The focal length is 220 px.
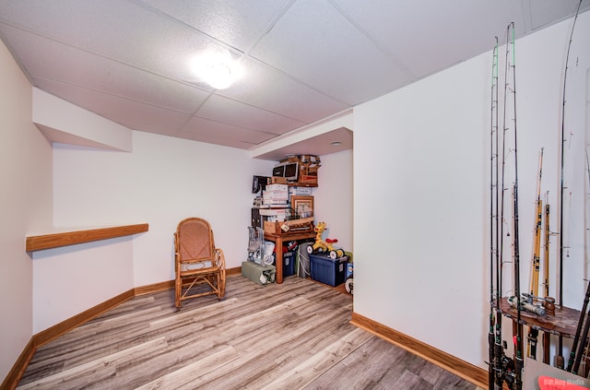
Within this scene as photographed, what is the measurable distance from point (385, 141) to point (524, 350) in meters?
1.78

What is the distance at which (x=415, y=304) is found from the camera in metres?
1.86

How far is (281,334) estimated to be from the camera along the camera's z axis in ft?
7.01

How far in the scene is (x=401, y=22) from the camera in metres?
1.21

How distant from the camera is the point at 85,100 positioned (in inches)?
81.2

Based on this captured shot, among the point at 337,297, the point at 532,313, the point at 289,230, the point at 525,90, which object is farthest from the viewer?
the point at 289,230

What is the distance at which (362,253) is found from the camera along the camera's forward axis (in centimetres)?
226

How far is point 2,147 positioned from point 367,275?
2.98 m

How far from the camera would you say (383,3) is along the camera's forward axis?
3.58 ft

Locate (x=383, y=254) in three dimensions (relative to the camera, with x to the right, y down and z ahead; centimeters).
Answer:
(84, 57, 209)

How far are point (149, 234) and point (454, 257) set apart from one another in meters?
3.61

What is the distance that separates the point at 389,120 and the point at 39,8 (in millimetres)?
2377

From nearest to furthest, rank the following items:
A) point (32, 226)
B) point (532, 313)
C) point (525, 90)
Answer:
point (532, 313) → point (525, 90) → point (32, 226)

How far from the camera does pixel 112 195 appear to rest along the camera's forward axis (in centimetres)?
280

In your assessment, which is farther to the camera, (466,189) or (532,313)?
(466,189)

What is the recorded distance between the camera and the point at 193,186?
3486mm

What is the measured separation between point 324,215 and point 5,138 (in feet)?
12.1

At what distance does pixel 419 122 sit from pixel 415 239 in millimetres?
995

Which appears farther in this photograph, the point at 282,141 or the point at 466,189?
the point at 282,141

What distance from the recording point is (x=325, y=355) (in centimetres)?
185

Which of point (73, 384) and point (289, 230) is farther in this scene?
point (289, 230)

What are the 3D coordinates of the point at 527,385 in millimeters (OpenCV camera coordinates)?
(1111, 911, 1039)

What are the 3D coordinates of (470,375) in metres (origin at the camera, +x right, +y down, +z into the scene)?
(1.25, 1.29, 1.55)
